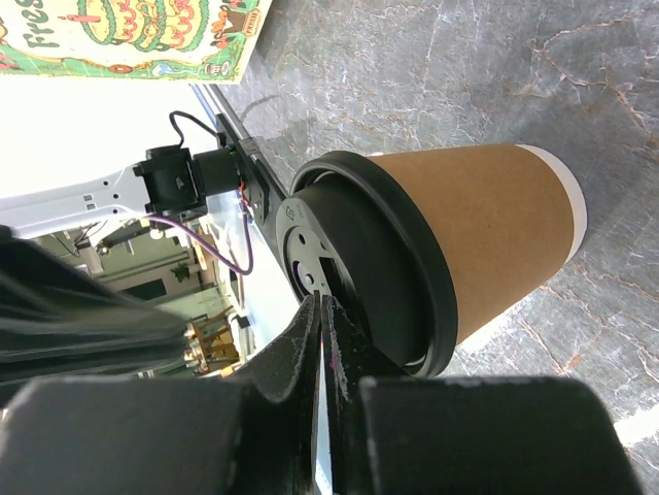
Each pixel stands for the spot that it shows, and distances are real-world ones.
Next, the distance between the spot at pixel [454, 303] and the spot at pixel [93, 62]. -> Just about 383 mm.
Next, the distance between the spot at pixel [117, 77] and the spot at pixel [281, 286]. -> Just about 339 mm.
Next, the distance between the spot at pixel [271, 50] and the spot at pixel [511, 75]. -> Just about 281 mm.
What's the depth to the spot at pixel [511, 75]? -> That's 173 mm.
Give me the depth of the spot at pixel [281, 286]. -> The camera is 605 mm from the spot at pixel [281, 286].
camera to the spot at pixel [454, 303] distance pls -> I'd say 115 mm.
